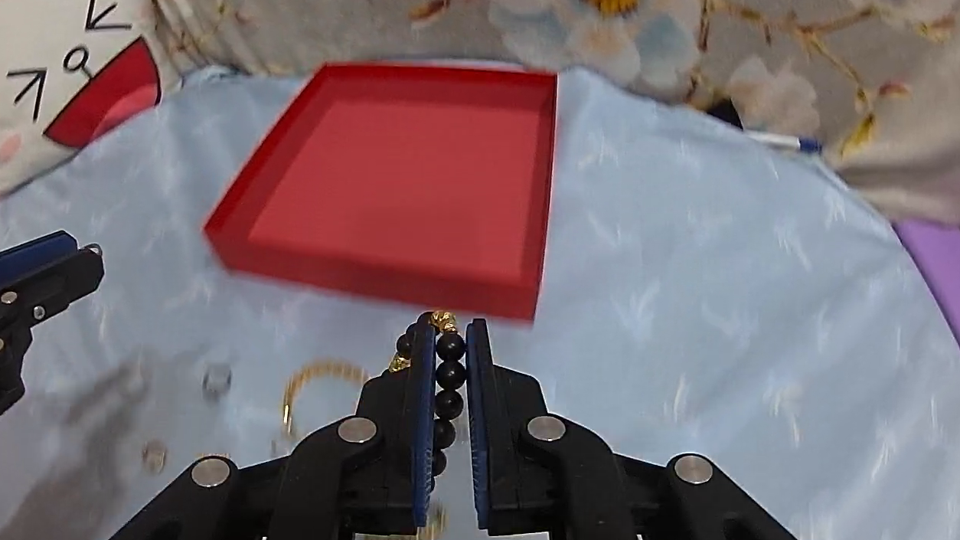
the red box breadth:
25 centimeters
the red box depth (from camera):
40 centimeters
